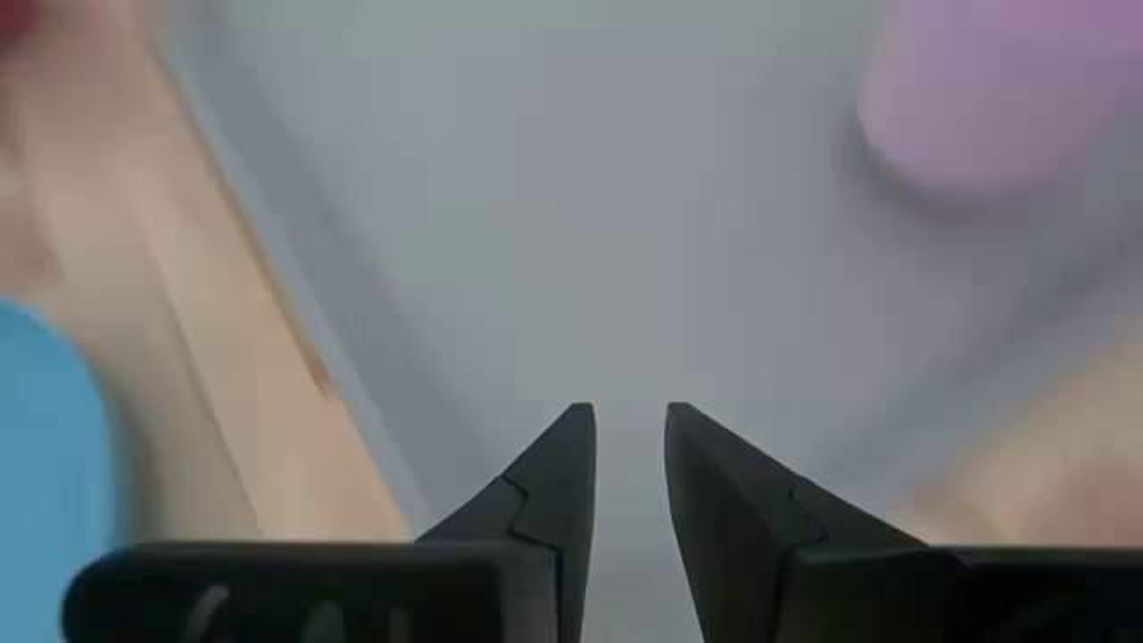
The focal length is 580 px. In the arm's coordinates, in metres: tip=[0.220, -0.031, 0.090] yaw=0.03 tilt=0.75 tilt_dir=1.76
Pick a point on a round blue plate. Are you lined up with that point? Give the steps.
Round blue plate: pixel (61, 499)
Where the gripper would land if lowered straight down: (647, 487)
Error right in the image ≈ -0.237 m
Error up in the image ≈ -0.003 m
Image right, in the arm's axes = (cos(yaw), sin(yaw)) = (cos(0.03), sin(0.03)) = (1.000, 0.030)
Image up, in the arm's axes = (-sin(yaw), cos(yaw)) = (-0.030, 1.000)
Move = error right * image right + error up * image up = -0.237 * (1.000, 0.030) + (-0.003) * (-0.030, 1.000) = (-0.237, -0.010) m
Goal = tip + move = (0.220, -0.031) + (-0.237, -0.010) = (-0.017, -0.041) m
Distance to move = sqrt((-0.237)^2 + (-0.010)^2) = 0.237 m
Lined up (within 0.02 m)? 0.237 >= 0.02, so no
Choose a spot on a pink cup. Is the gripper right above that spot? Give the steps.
Pink cup: pixel (1006, 79)
Where the gripper would land if lowered straight down: (647, 487)
Error right in the image ≈ 0.121 m
Error up in the image ≈ 0.117 m
Image right, in the arm's axes = (cos(yaw), sin(yaw)) = (cos(0.03), sin(0.03)) = (1.000, 0.030)
Image up, in the arm's axes = (-sin(yaw), cos(yaw)) = (-0.030, 1.000)
Move = error right * image right + error up * image up = 0.121 * (1.000, 0.030) + 0.117 * (-0.030, 1.000) = (0.117, 0.121) m
Goal = tip + move = (0.220, -0.031) + (0.117, 0.121) = (0.337, 0.090) m
Distance to move = sqrt(0.117^2 + 0.121^2) = 0.168 m
Lined up (within 0.02 m)? 0.168 >= 0.02, so no
